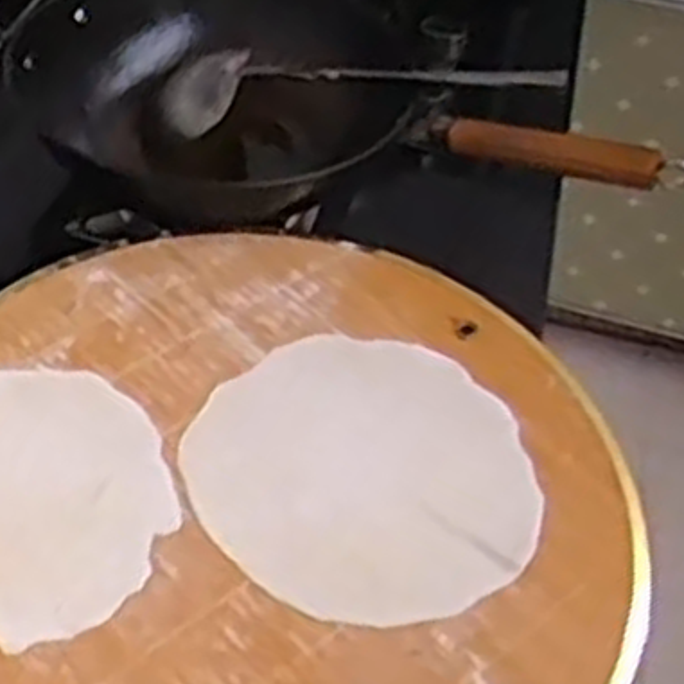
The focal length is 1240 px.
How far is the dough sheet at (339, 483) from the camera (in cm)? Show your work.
Edges: (181, 481), (538, 481)
Real span ≈ 21.9 cm
Span in the image = 538 − 181 = 357 px
Depth = focal length × real span ÷ span in the image = 1240 × 21.9 ÷ 357 = 76.1 cm
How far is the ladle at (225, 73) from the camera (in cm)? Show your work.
Edges: (165, 127), (566, 71)
Real span ≈ 32.8 cm
Span in the image = √((566 − 165)² + (127 − 71)²) = 405 px
Depth = focal length × real span ÷ span in the image = 1240 × 32.8 ÷ 405 = 100.4 cm
